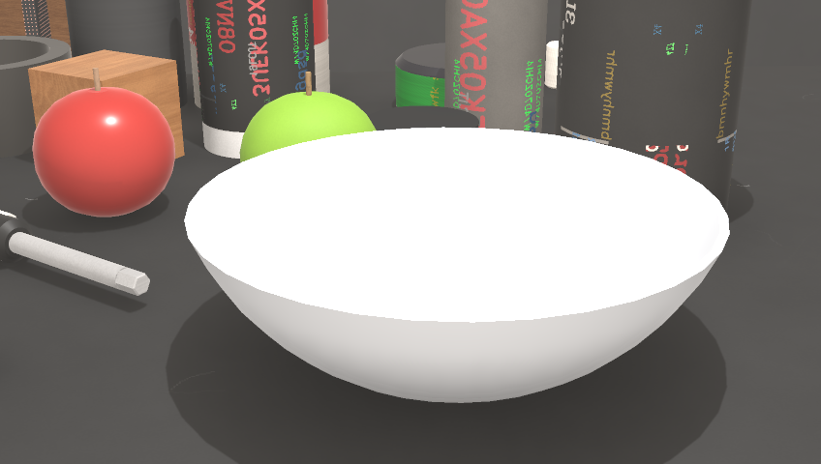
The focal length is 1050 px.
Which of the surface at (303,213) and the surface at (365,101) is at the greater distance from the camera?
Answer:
Looks like the surface at (365,101).
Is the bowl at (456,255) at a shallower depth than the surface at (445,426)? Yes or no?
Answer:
No.
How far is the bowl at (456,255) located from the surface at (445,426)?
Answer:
They're about 11.0cm apart.
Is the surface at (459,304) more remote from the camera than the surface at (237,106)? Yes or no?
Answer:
No.
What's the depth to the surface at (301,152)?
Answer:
I'd say 41.1cm.
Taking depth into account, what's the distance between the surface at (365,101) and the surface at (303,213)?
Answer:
Around 28.2cm, point to point.
